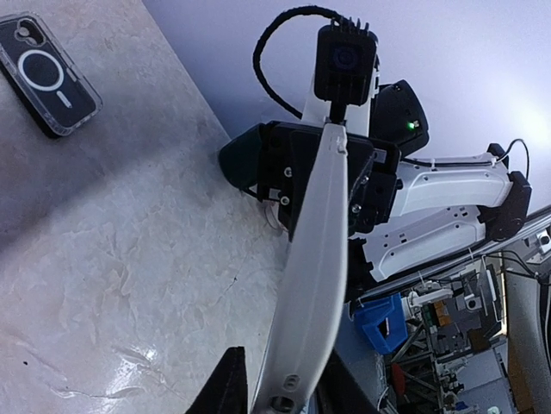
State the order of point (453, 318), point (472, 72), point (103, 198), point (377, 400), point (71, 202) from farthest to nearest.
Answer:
point (453, 318) > point (377, 400) > point (472, 72) > point (103, 198) > point (71, 202)

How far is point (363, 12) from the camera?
0.474 m

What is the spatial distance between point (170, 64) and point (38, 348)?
1.551ft

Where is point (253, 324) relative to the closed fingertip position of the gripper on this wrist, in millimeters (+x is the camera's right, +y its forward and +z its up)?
(-33, 299, -108)

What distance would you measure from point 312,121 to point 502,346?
4.025 m

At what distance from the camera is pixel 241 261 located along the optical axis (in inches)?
17.07

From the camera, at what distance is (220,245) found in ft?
1.335

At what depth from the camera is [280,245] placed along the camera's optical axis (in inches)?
22.35

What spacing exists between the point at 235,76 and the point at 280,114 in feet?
0.396

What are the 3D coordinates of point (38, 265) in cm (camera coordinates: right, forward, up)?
(-18.0, 17.8, -4.4)

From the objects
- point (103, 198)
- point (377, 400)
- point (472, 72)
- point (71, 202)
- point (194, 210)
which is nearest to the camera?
point (71, 202)

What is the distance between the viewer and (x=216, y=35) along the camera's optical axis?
1.737 feet

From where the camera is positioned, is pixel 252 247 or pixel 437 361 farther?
pixel 437 361

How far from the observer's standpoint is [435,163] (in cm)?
33.1

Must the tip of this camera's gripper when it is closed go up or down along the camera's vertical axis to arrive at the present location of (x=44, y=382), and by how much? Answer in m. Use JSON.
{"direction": "down", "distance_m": 0.070}

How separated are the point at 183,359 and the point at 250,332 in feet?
0.423

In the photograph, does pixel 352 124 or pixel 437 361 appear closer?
pixel 352 124

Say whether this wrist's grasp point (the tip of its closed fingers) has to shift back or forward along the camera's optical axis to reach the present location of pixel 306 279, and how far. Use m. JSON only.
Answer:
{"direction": "back", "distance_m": 0.027}

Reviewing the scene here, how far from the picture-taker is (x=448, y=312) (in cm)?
336.3

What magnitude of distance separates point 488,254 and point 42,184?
0.870 metres

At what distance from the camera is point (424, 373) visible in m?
3.016

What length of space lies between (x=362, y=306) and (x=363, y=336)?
0.087m

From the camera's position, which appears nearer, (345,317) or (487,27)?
(487,27)

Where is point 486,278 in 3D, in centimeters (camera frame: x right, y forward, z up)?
(52.2, 61.8, -17.5)

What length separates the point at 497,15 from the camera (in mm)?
408

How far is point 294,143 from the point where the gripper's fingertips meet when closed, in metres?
0.136

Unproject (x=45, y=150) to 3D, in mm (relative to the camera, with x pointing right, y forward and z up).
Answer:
(-208, 215, 51)
